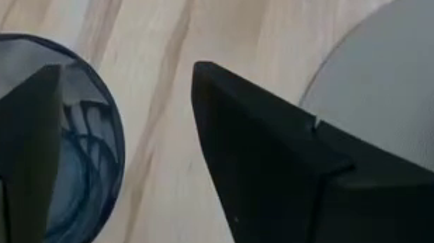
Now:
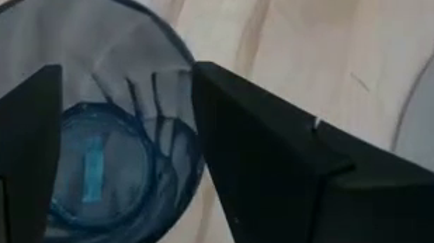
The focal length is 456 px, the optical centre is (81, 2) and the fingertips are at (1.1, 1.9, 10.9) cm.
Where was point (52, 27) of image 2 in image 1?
out of view
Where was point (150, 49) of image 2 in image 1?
[76, 84]
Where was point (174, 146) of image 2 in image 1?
[101, 162]
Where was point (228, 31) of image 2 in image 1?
[152, 48]
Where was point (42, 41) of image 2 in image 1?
out of view
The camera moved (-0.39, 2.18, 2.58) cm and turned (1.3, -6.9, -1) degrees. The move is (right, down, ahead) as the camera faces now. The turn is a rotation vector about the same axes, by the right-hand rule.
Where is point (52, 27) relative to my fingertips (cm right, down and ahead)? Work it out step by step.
In image 1: out of view, so can't triangulate
Depth ≈ 15.7 cm
Right of the camera = (x − centre x) × depth / focal length = (52 − 81) × 15.7 / 456 = -1.0 cm
Down from the camera = (y − centre y) × depth / focal length = (27 − 2) × 15.7 / 456 = 0.9 cm
Offset = (right, down, depth) − fingertips = (-1.0, 0.9, 15.7) − (1.1, 1.9, 10.9) = (-2.1, -1.0, 4.8) cm
If I closed now, would that point be between the fingertips? no
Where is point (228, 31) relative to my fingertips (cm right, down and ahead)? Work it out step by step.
In image 1: (152, 48)
Lens distortion: small
With the camera's turn undone = (152, 48) rotated by (-1.3, 6.9, 1) degrees = (209, 62)
Disparity in y = 62 − 31 = 31 px
Pixels from centre = 62 − 2 = 60 px
Depth = (focal length × move down − pixels from centre × move ahead) / disparity = (456 × 2.18 − 60 × 2.58) / 31 = (994.08 − 154.8) / 31 = 839.28 / 31 = 27.1 cm
Right of the camera = (x − centre x) × depth / focal length = (228 − 81) × 27.1 / 456 = 8.7 cm
Down from the camera = (y − centre y) × depth / focal length = (31 − 2) × 27.1 / 456 = 1.7 cm
Offset = (right, down, depth) − fingertips = (8.7, 1.7, 27.1) − (1.1, 1.9, 10.9) = (7.6, -0.2, 16.2) cm
If I closed now, would that point be between the fingertips? no
